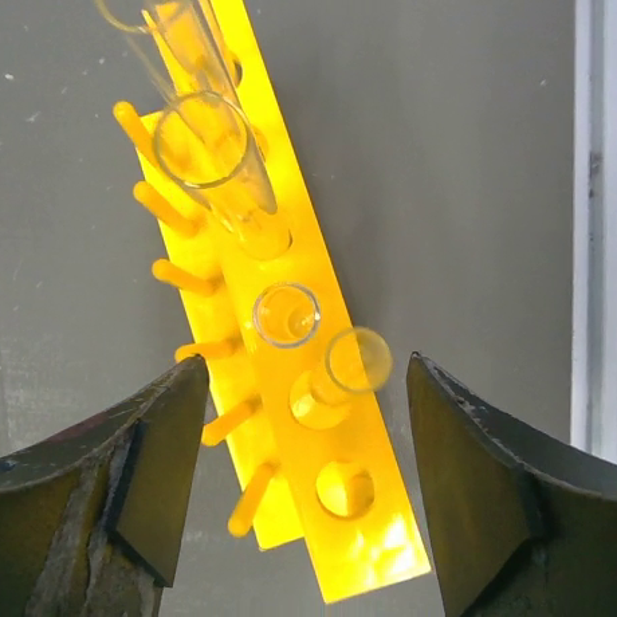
Hey, is the rack at column 361, row 550 within 3 cm of your fingertips right now?
A: No
B: Yes
-> A
